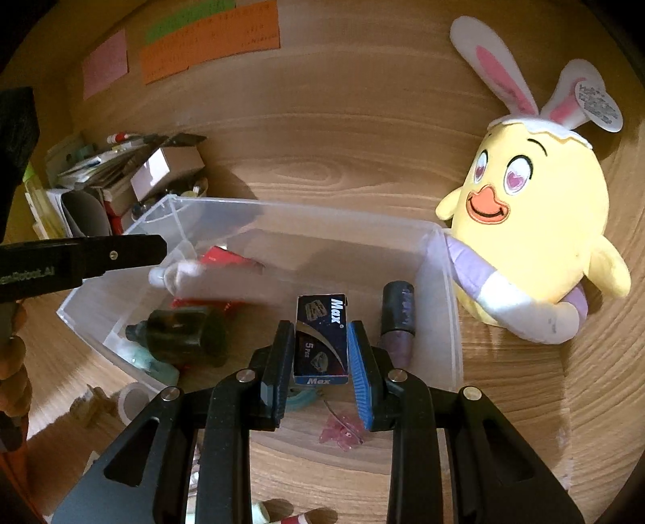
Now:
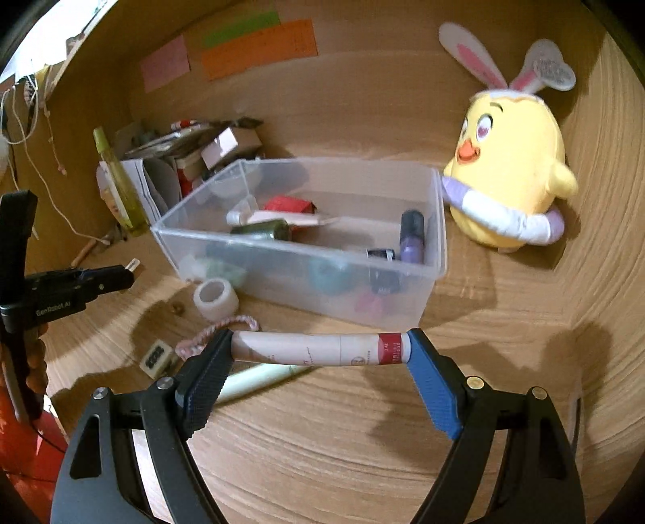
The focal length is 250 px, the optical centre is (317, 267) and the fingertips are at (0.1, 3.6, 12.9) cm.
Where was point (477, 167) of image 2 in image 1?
[500, 232]
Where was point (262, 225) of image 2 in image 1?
[186, 324]
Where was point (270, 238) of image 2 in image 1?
[197, 346]
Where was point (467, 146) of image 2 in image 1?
[485, 195]
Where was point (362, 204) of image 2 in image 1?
[329, 263]
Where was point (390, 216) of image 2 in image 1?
[367, 281]
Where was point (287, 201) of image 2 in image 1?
[229, 255]
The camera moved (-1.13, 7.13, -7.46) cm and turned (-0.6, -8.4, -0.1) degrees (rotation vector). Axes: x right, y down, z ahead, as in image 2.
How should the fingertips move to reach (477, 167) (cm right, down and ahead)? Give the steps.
Match in image 1: (500, 232)
Lens distortion: noticeable, but triangulation still works here
With the camera's turn undone = (500, 232) rotated by (0.6, 8.4, 0.1) degrees = (564, 225)
Disparity in x = 564 - 477 = 87 px
Pixels from centre = 564 - 317 = 247 px
Depth = (focal length * move right - pixels from centre * move ahead) / disparity = (250 * (-1.13) - 247 * (-7.46)) / 87 = (-282.5 - (-1842.62)) / 87 = 1560.12 / 87 = 17.9 cm
Right of the camera ≈ 14.5 cm
Down from the camera ≈ -9.2 cm
Offset = (right, down, depth) - fingertips = (14.5, -9.2, 17.9) - (0.1, 3.6, 12.9) = (14.4, -12.8, 5.0) cm
Would the fingertips close on that exact spot? no
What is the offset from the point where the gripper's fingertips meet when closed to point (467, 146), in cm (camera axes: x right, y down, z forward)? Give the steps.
Match in image 1: (485, 195)
Lens distortion: too large to triangulate
Depth by eye ≈ 19.9 cm
Right of the camera ≈ 15.2 cm
Down from the camera ≈ -12.4 cm
Offset = (right, down, depth) - fingertips = (15.2, -12.4, 19.9) - (0.1, 3.6, 12.9) = (15.1, -16.0, 7.0) cm
Would the fingertips close on that exact spot? no
